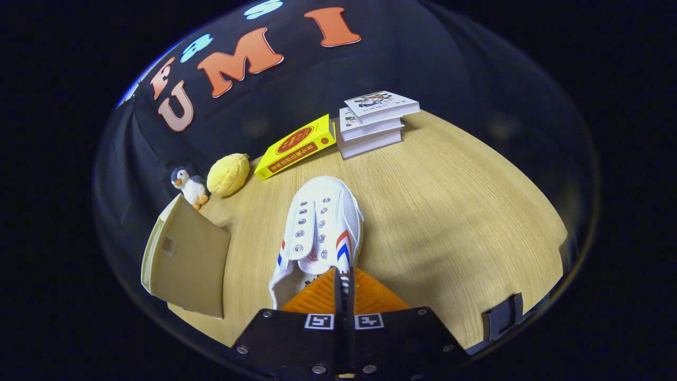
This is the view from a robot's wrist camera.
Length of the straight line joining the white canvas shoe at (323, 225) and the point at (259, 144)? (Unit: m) ~0.737 meters
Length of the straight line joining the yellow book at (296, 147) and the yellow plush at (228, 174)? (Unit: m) ~0.255 meters
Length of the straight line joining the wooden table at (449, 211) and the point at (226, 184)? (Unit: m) ~0.584 meters
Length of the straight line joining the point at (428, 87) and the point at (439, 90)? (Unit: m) ~0.058 meters
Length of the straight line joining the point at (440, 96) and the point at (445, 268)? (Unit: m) ~0.769 meters
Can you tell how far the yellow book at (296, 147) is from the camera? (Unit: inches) ~16.2 inches
